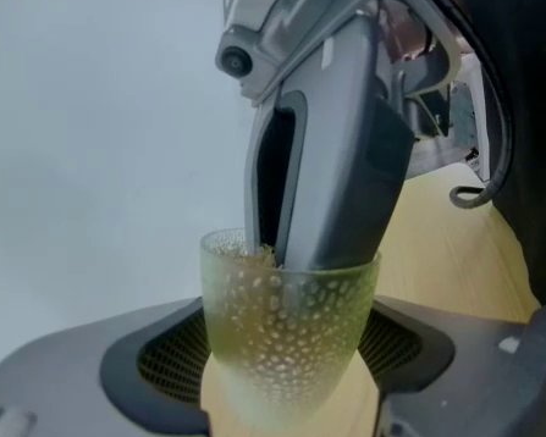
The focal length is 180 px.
> camera to point column 155, row 89 distance pls
In inches, please. Format: JSON
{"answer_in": 18.2}
> Straight-line distance, point column 243, row 105 to point column 266, row 205? In inches, please. Format: JSON
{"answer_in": 35.9}
> point column 158, row 220 further than 10 inches from cam
Format: JSON
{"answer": true}
